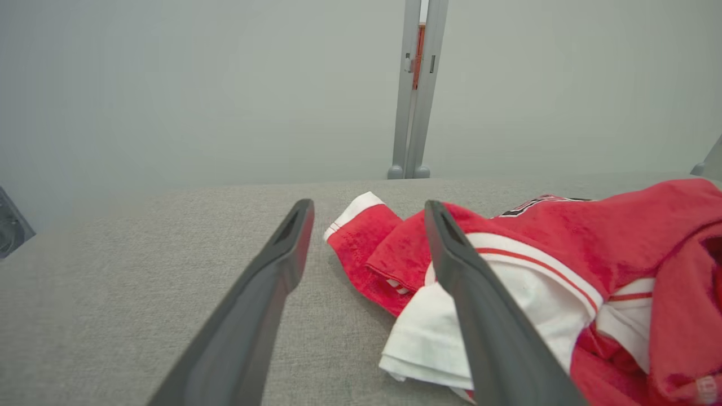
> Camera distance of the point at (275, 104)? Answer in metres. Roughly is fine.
0.59 metres
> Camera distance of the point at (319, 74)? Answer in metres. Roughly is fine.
0.57 metres
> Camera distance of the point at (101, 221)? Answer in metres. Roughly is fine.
0.30 metres
